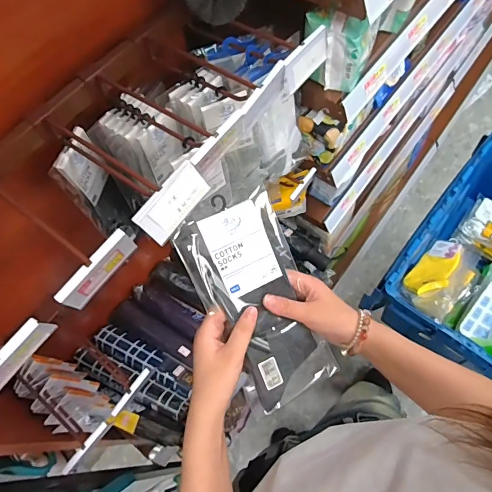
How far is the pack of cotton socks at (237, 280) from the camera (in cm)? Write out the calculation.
Opposite edges: (215, 213), (304, 391)
Actual span ≈ 22.5 cm
Span in pixels = √((304 - 215)² + (391 - 213)²) = 199 px
Focal length ≈ 390 px
Distance from the camera = focal length · actual span / span in pixels = 390 · 22.5 / 199 = 44.1 cm
